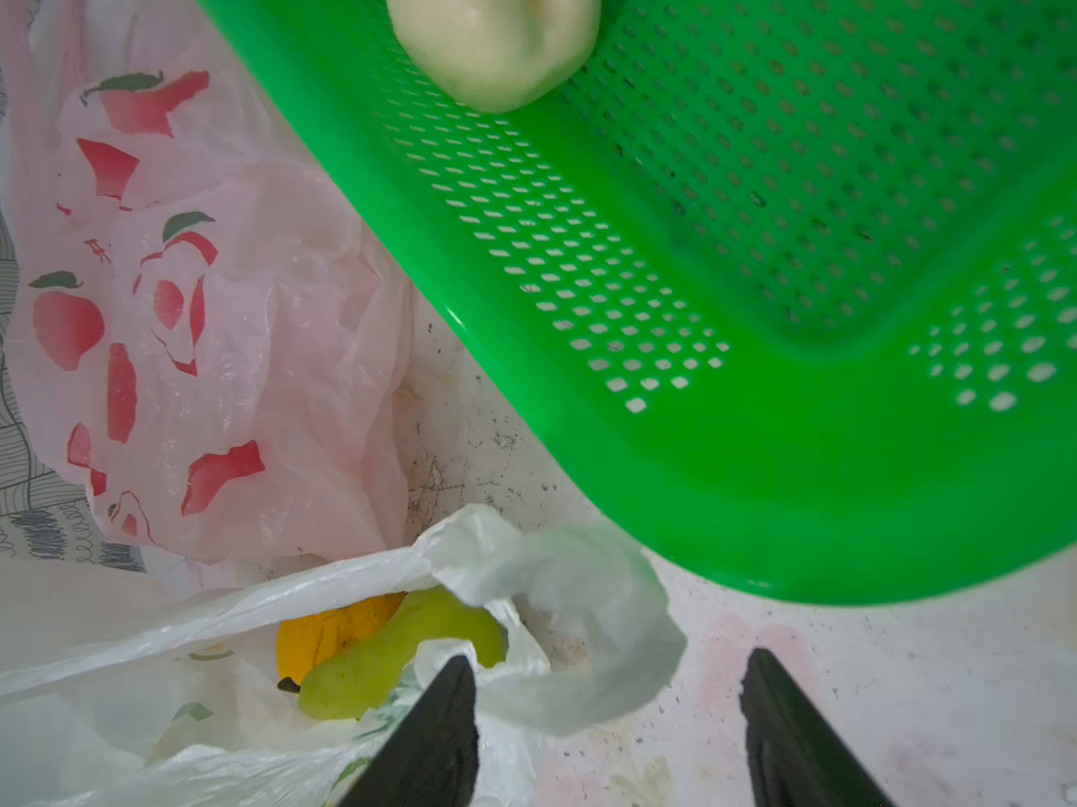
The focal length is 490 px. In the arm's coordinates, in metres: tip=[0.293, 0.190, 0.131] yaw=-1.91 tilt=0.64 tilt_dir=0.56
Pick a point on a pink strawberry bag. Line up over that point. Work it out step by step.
Pink strawberry bag: pixel (206, 333)
Where the gripper would land: (754, 515)
Gap right in the picture ≈ -0.234 m
Gap up in the picture ≈ 0.067 m
Picture right, in the arm's axes = (cos(yaw), sin(yaw)) = (cos(-1.91), sin(-1.91)) = (-0.333, -0.943)
Picture up, in the arm's axes = (-sin(yaw), cos(yaw)) = (0.943, -0.333)
Move = gap right × picture right + gap up × picture up = -0.234 × (-0.333, -0.943) + 0.067 × (0.943, -0.333) = (0.141, 0.198) m
New position = tip + move = (0.293, 0.190) + (0.141, 0.198) = (0.434, 0.388) m
Length of the move = √(0.141² + 0.198²) = 0.243 m
Lined up before the move (within 0.02 m)? 0.243 ≥ 0.02, so no
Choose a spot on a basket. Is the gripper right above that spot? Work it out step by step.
Basket: pixel (870, 275)
Where the gripper would land: (754, 515)
Gap right in the picture ≈ 0.038 m
Gap up in the picture ≈ 0.084 m
Picture right, in the arm's axes = (cos(yaw), sin(yaw)) = (cos(-1.91), sin(-1.91)) = (-0.333, -0.943)
Picture up, in the arm's axes = (-sin(yaw), cos(yaw)) = (0.943, -0.333)
Move = gap right × picture right + gap up × picture up = 0.038 × (-0.333, -0.943) + 0.084 × (0.943, -0.333) = (0.067, -0.064) m
New position = tip + move = (0.293, 0.190) + (0.067, -0.064) = (0.360, 0.126) m
Length of the move = √(0.067² + (-0.064)²) = 0.093 m
Lined up (within 0.02 m)? 0.093 ≥ 0.02, so no
